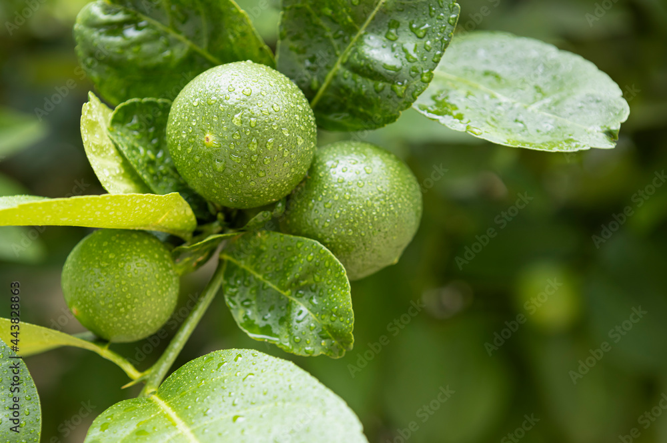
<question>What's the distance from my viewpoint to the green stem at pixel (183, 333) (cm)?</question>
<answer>24.0 cm.</answer>
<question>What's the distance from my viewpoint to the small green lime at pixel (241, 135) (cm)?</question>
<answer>21.8 cm.</answer>
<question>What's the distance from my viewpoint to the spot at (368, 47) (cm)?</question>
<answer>24.0 cm.</answer>
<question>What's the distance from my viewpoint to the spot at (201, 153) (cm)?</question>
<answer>22.1 cm.</answer>
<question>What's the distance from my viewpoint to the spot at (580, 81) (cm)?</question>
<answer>26.2 cm.</answer>
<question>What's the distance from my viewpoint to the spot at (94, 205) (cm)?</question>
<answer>20.4 cm.</answer>
